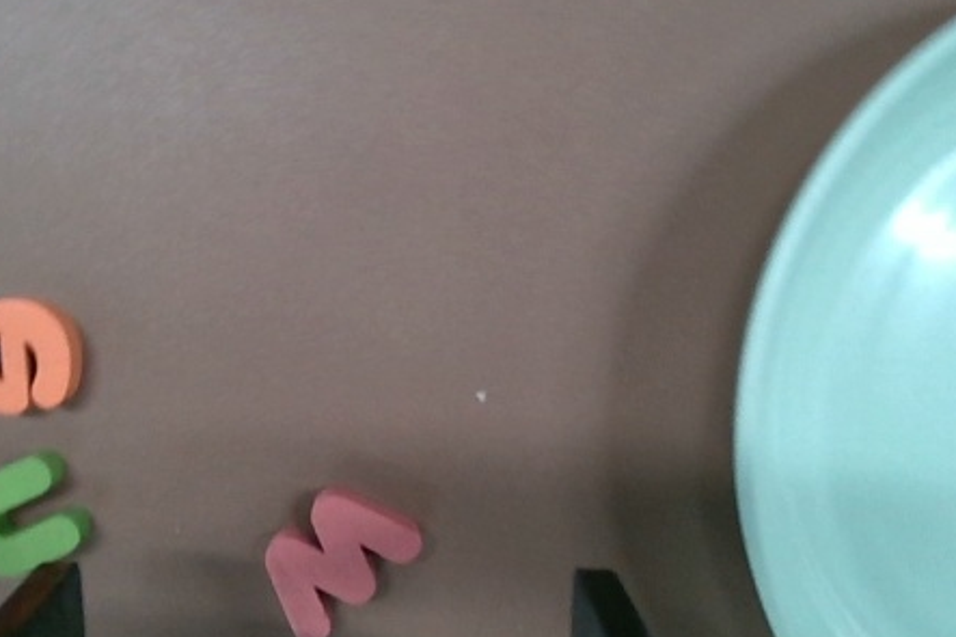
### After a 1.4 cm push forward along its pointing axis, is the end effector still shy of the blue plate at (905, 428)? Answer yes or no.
Yes.

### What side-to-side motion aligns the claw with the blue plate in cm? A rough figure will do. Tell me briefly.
13 cm to the right or so.

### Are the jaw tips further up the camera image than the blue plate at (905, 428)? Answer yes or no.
No.

